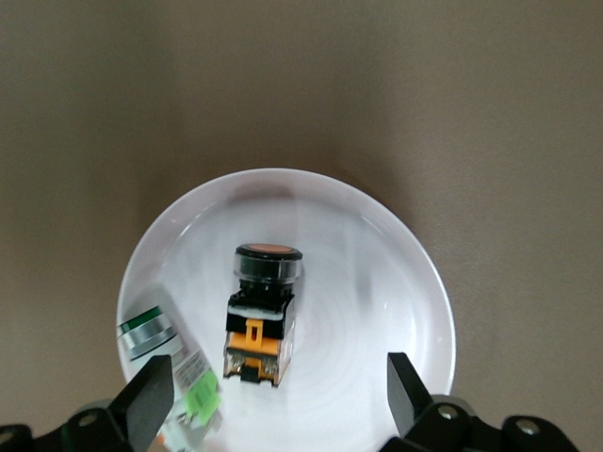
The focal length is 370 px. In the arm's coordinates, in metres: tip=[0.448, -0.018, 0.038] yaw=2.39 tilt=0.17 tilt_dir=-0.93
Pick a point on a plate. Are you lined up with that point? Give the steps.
Plate: at (369, 291)
Spot straight below the gripper: (287, 344)
Error right in the image ~ 0.040 m
Error up in the image ~ 0.023 m
Image right, in the arm's axes = (cos(yaw), sin(yaw)) = (cos(2.39), sin(2.39)) = (-0.731, 0.683)
Image up, in the arm's axes = (-sin(yaw), cos(yaw)) = (-0.683, -0.731)
Move = error right * image right + error up * image up = 0.040 * (-0.731, 0.683) + 0.023 * (-0.683, -0.731) = (-0.045, 0.011) m
New position = tip + move = (0.448, -0.018) + (-0.045, 0.011) = (0.403, -0.007) m
Distance to move = sqrt((-0.045)**2 + 0.011**2) = 0.046 m
Lined up (within 0.02 m)? 0.046 >= 0.02, so no
